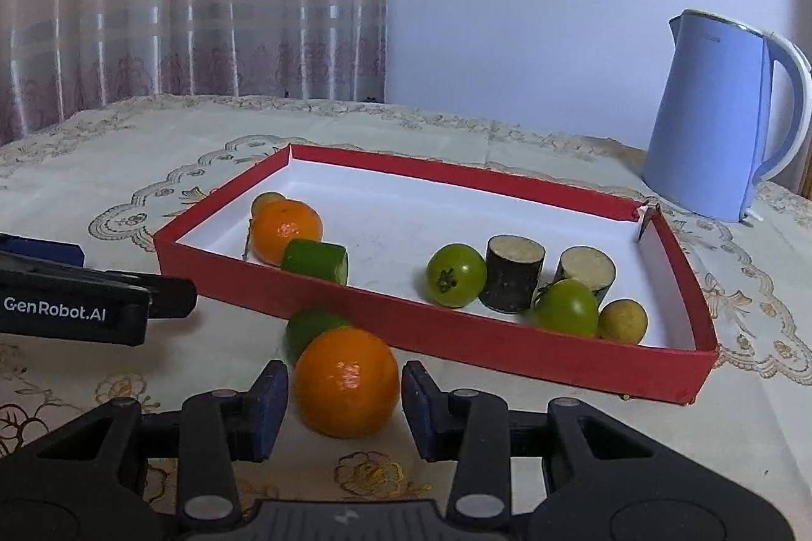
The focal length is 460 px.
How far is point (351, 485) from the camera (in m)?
0.157
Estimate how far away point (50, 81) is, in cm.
74.2
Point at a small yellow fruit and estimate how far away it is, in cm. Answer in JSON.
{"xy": [621, 319], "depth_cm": 21.0}
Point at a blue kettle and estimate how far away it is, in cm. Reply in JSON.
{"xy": [707, 163], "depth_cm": 38.6}
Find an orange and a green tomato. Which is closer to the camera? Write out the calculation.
Orange: at (347, 378), depth ~ 15.2 cm
Green tomato: at (457, 269), depth ~ 23.8 cm
Depths: 15.2 < 23.8
Closer: orange
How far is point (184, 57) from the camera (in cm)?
100.8
